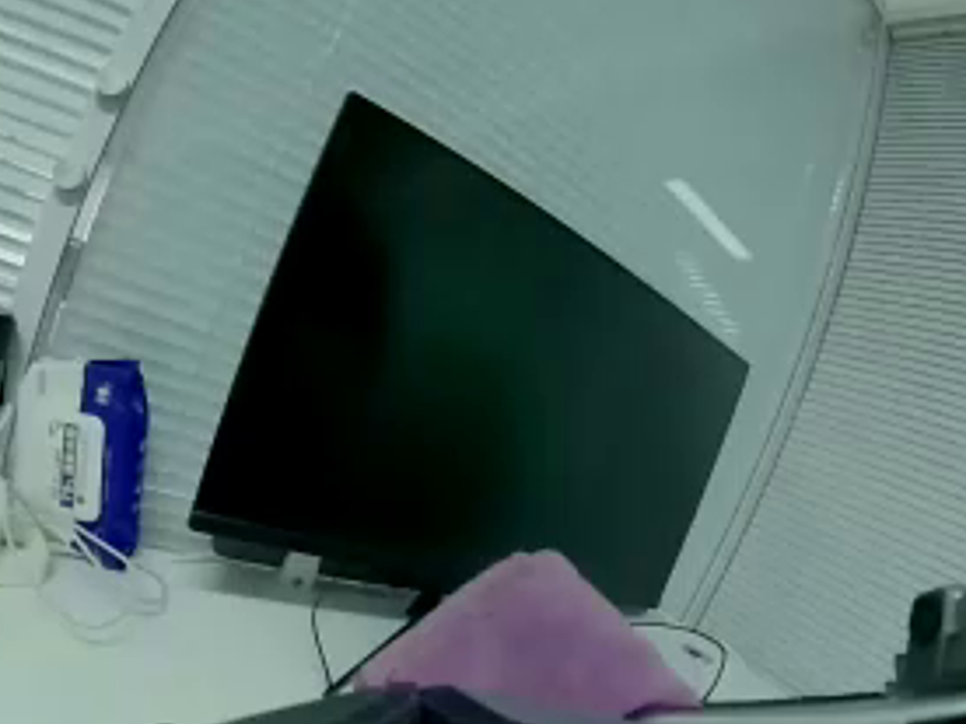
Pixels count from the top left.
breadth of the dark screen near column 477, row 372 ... 379 mm
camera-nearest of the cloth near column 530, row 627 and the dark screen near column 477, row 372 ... The cloth
